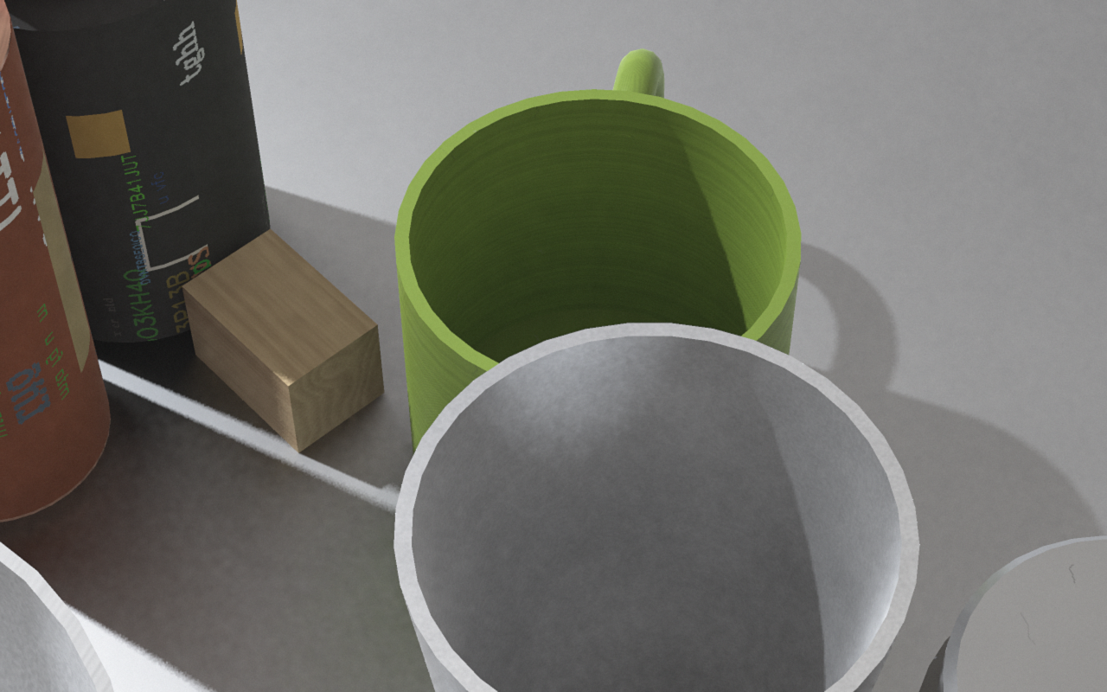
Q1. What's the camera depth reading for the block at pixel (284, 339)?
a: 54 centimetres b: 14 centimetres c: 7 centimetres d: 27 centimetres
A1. a

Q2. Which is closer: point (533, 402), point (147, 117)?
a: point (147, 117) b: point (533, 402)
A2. b

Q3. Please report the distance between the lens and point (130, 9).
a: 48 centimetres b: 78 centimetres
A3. a

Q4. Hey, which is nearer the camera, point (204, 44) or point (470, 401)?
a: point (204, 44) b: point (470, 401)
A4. b

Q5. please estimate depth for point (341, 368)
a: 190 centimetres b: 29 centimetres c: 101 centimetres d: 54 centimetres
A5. d

